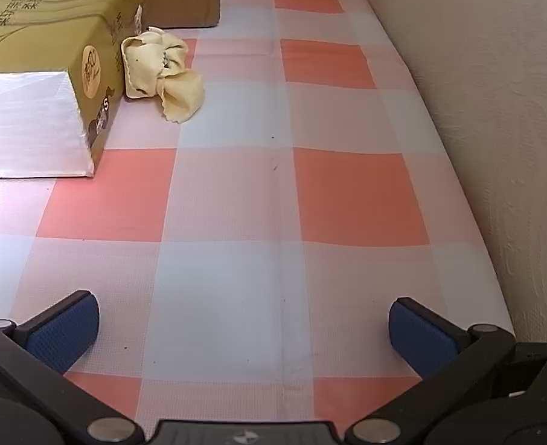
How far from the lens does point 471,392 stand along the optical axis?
6.8 centimetres

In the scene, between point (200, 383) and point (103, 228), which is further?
point (103, 228)

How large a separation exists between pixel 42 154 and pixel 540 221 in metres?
0.21

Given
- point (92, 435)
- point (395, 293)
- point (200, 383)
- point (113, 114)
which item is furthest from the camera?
point (113, 114)

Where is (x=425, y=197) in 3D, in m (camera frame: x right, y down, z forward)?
(0.070, -0.011, 0.198)

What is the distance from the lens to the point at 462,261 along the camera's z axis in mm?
176

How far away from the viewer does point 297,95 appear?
0.797ft

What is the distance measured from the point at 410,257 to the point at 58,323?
131 mm

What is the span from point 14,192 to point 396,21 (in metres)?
0.28

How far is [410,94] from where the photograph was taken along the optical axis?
25.6 centimetres

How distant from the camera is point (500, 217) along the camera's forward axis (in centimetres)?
18.9

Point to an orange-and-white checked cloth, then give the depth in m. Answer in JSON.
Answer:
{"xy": [238, 204], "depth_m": 0.188}

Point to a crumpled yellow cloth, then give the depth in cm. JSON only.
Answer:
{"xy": [165, 69], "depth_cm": 22.1}

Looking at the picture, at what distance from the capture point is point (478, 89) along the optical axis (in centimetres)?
20.4

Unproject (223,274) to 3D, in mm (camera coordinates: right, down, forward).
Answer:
(-18, 19, 165)

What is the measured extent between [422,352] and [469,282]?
0.220 ft

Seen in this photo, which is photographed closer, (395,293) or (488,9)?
(395,293)

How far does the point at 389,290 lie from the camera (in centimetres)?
16.5

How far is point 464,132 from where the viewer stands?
22.1 centimetres
